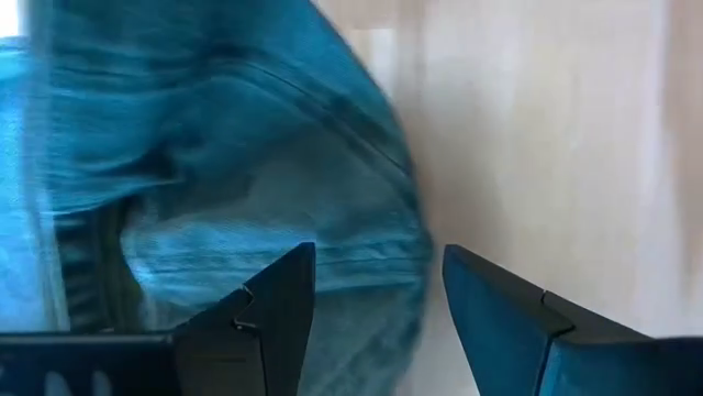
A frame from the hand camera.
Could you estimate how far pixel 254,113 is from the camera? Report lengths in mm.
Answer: 145
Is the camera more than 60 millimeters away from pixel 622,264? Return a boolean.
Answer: true
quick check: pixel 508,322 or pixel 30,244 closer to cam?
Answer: pixel 508,322
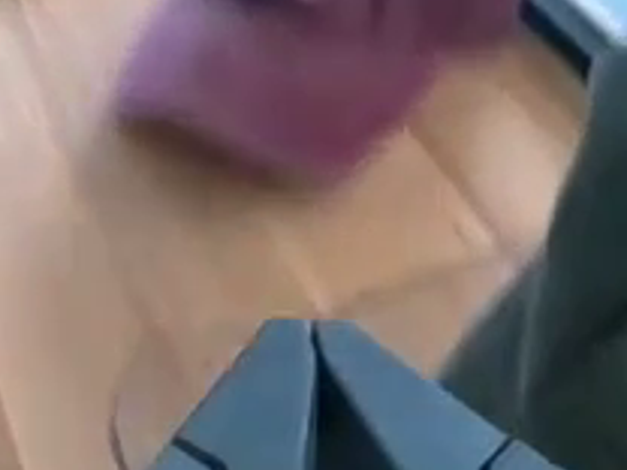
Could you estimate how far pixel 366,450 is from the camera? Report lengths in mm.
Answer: 80
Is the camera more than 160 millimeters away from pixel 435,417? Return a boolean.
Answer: false
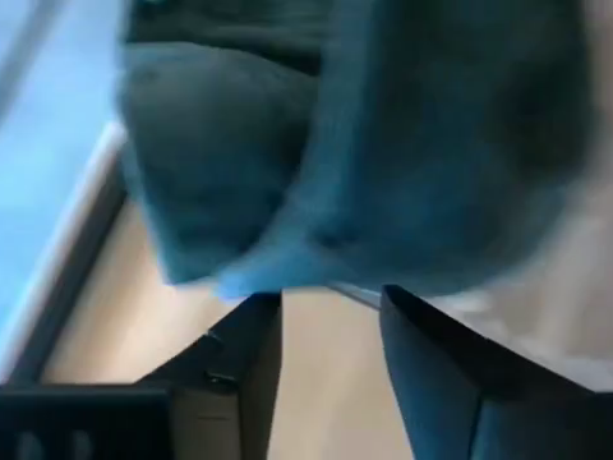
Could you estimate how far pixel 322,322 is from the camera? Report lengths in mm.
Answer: 257
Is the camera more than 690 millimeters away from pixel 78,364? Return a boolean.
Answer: false
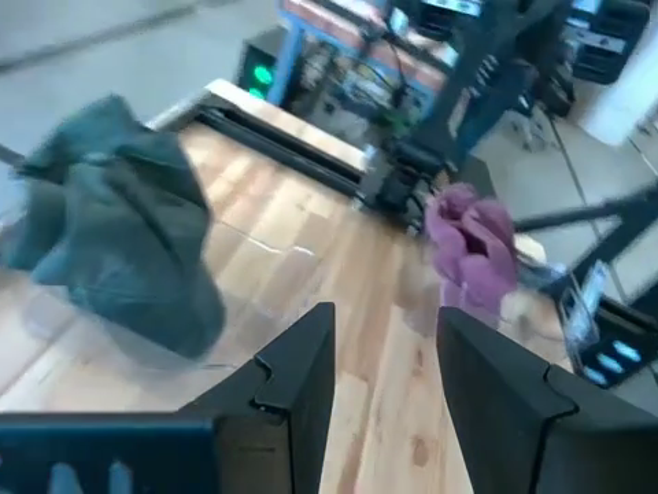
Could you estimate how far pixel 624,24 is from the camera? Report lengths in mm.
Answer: 340
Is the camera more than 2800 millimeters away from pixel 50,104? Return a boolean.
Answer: false
